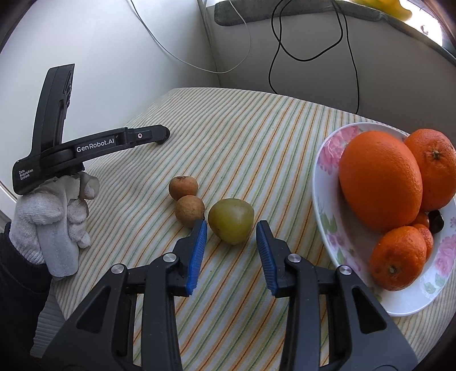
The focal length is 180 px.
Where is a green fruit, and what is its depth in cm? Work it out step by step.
Location: (230, 218)
Edges: (210, 209), (251, 229)
Apparent size = sqrt((251 - 210)**2 + (229 - 209)**2) = 46 px
Actual size ~ 3.2 cm
Depth = focal length * actual size / apparent size = 180 * 3.2 / 46 = 12.5 cm
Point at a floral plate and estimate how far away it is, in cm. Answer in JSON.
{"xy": [349, 242], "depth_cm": 9.0}
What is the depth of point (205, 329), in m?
0.09
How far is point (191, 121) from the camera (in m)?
0.24
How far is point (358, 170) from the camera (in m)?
0.09
